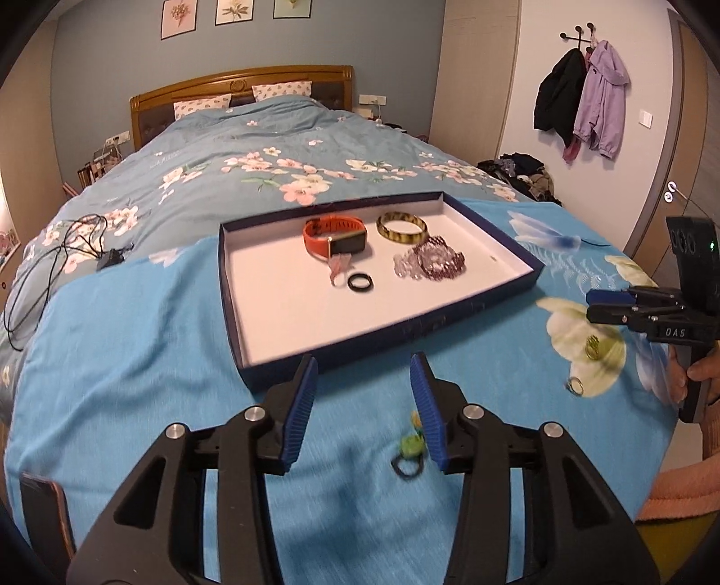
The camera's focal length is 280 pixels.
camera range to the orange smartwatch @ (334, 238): 255 millimeters
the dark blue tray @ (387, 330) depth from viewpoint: 178 millimeters
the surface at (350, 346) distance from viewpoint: 172 millimeters
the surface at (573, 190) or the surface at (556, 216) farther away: the surface at (573, 190)
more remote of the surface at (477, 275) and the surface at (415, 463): the surface at (477, 275)
